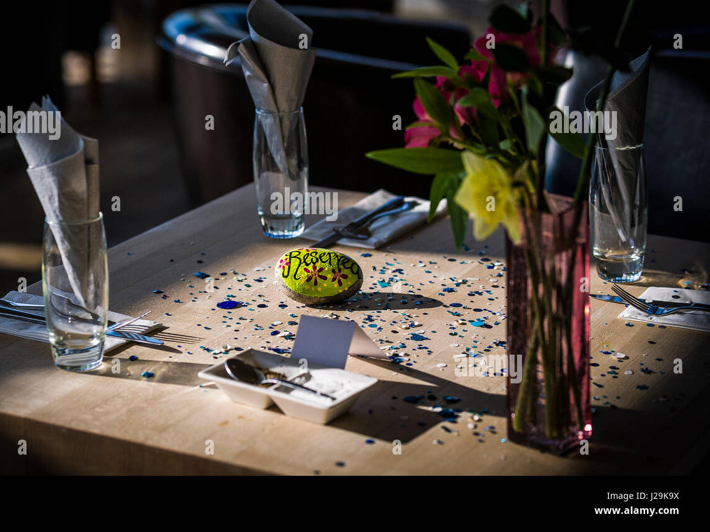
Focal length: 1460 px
- depth of the white ceramic dish @ <292, 396> (meters): 1.24
- camera-to-gray paper napkin @ <33, 326> distance (meters): 1.42
- nearer the camera, the pink glass vase @ <550, 329> or the surface at <606, 186>: pink glass vase @ <550, 329>
- the tall drinking glass @ <76, 291> depth estimate (meters): 1.31
- Euclidean distance the white cloth napkin @ <65, 189> to the tall drinking glass @ <76, 291> (meters): 0.10
- viewer distance to the white cloth napkin @ <65, 189> (meters): 1.27
- measured depth of the knife @ <44, 322> (meters): 1.43
- camera range to the surface at <103, 441> (meters): 1.22
